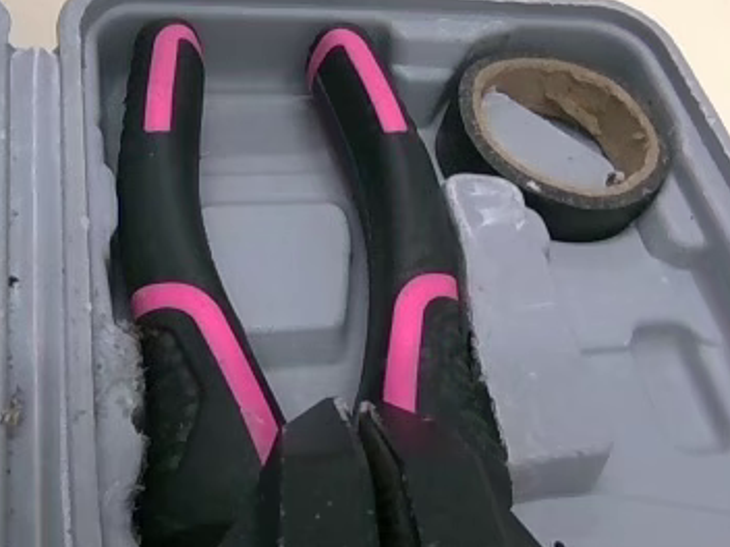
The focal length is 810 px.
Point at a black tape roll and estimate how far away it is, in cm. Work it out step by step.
Position in the image: (563, 90)
Endpoints: (459, 86), (652, 199)
Apparent size = sqrt((652 - 459)**2 + (199 - 86)**2) = 224 px
Real size ~ 4.1 cm
Distance = focal length * real size / apparent size = 810 * 4.1 / 224 = 14.8 cm
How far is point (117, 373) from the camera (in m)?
0.11
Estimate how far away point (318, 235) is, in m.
0.14
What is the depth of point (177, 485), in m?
0.10
